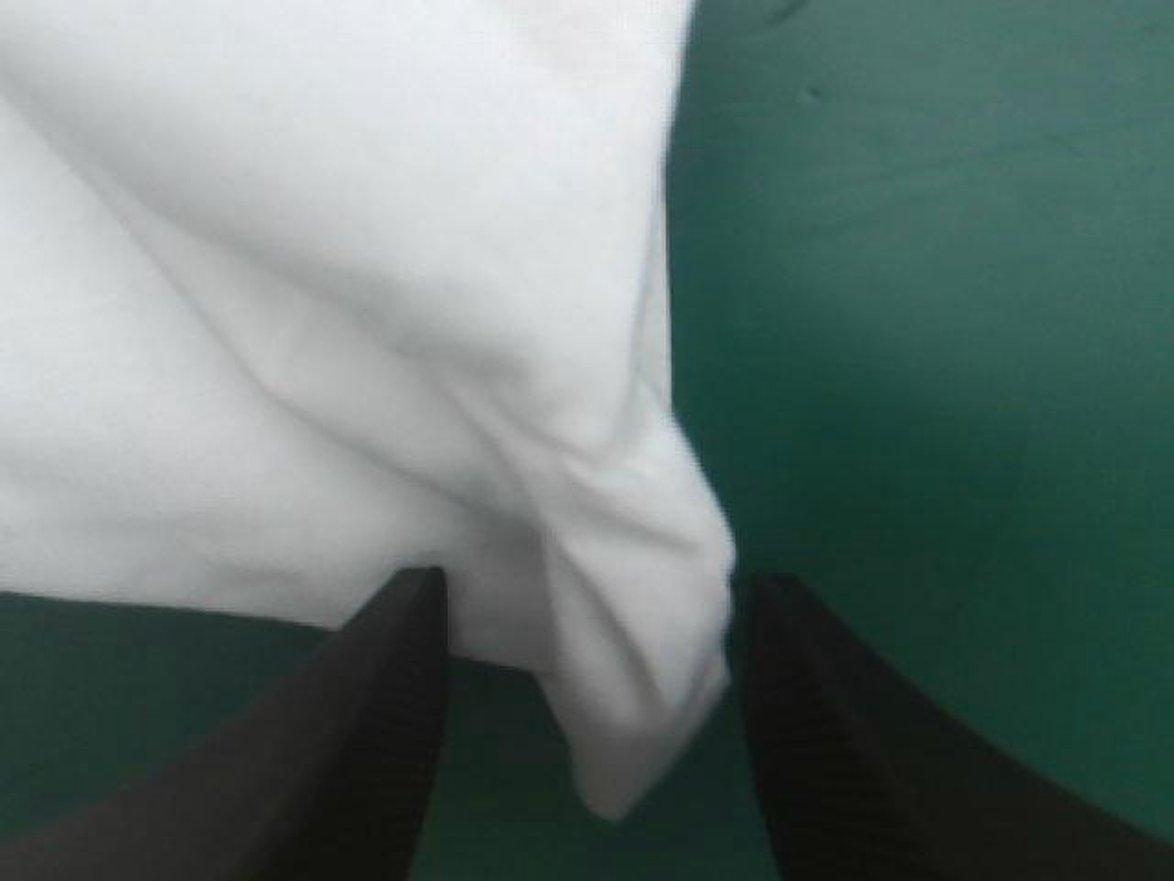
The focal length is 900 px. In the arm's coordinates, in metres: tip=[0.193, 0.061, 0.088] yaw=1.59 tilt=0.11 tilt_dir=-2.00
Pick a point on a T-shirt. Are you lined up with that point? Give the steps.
T-shirt: at (633, 698)
Where the gripper would land: (595, 636)
Offset right in the picture ~ 0.005 m
Offset up in the picture ~ -0.002 m
Picture right, in the arm's axes = (cos(yaw), sin(yaw)) = (cos(1.59), sin(1.59)) = (-0.019, 1.000)
Picture up, in the arm's axes = (-sin(yaw), cos(yaw)) = (-1.000, -0.019)
Move = offset right * picture right + offset up * picture up = 0.005 * (-0.019, 1.000) + (-0.002) * (-1.000, -0.019) = (0.002, 0.005) m
Goal = tip + move = (0.193, 0.061) + (0.002, 0.005) = (0.195, 0.066) m
Length of the move = sqrt(0.002**2 + 0.005**2) = 0.005 m
Lined up (within 0.02 m)? 0.005 < 0.02, so yes
